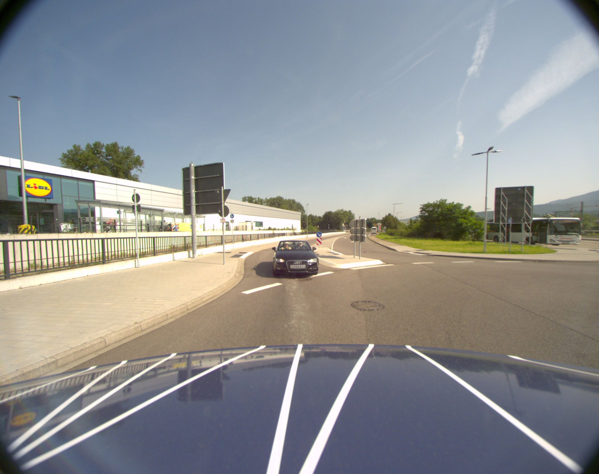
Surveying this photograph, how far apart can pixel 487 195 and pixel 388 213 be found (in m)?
65.4

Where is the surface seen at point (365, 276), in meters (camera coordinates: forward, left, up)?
(8.81, -2.71, -1.55)

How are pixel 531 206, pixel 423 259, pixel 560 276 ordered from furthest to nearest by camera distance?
pixel 531 206, pixel 423 259, pixel 560 276

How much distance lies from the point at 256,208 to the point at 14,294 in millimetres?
50133

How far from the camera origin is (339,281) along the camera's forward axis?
7.86 meters

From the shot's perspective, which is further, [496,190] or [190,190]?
[496,190]

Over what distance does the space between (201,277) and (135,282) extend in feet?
6.54

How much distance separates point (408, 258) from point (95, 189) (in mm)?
33903

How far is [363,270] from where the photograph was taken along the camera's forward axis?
33.7 feet

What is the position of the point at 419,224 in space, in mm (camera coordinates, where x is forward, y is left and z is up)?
(44099, -24920, 3046)

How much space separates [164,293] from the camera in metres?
5.82

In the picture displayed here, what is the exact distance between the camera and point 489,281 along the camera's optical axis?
7764 millimetres

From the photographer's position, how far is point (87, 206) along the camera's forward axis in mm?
17707

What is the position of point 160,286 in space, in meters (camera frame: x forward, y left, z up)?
(6.63, 4.41, -1.49)

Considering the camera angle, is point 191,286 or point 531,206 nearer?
point 191,286

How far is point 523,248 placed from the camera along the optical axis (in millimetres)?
18644

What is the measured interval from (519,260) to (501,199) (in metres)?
11.3

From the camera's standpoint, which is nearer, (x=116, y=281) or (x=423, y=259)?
(x=116, y=281)

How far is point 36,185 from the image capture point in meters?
20.2

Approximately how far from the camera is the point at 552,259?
13530mm

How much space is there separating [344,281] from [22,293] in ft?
30.4

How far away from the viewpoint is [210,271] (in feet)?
30.0

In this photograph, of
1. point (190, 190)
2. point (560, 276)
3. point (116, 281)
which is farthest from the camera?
point (190, 190)
